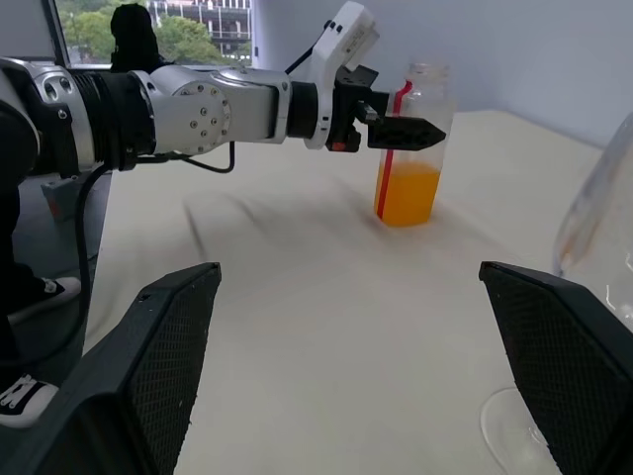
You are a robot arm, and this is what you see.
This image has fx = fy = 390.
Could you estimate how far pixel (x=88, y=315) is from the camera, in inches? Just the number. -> 11.0
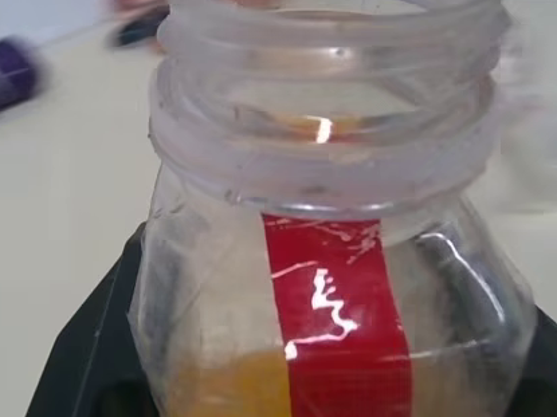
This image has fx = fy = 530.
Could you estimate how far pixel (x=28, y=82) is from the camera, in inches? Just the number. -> 17.3
